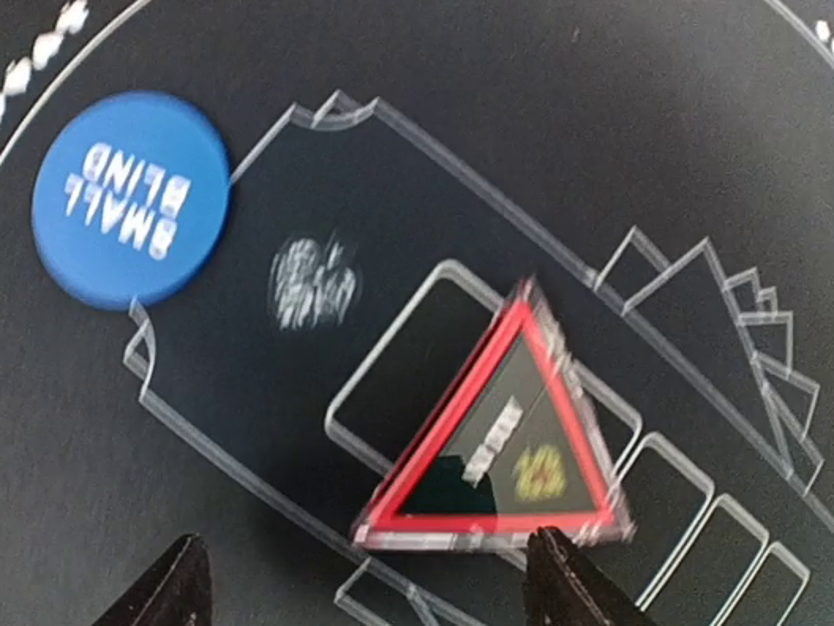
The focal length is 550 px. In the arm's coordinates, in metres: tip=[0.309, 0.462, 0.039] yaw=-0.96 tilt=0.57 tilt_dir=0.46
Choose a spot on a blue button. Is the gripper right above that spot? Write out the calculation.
Blue button: at (133, 181)
Going straight down, the gripper lands at: (359, 526)
Gap right in the image ≈ -0.051 m
Gap up in the image ≈ 0.079 m
Image right, in the arm's axes = (cos(yaw), sin(yaw)) = (cos(-0.96), sin(-0.96)) = (0.574, -0.819)
Image up, in the arm's axes = (-sin(yaw), cos(yaw)) = (0.819, 0.574)
Move = gap right * image right + gap up * image up = -0.051 * (0.574, -0.819) + 0.079 * (0.819, 0.574) = (0.035, 0.087) m
Goal = tip + move = (0.309, 0.462) + (0.035, 0.087) = (0.344, 0.549) m
Distance to move = sqrt(0.035^2 + 0.087^2) = 0.094 m
Lined up (within 0.02 m)? 0.094 >= 0.02, so no
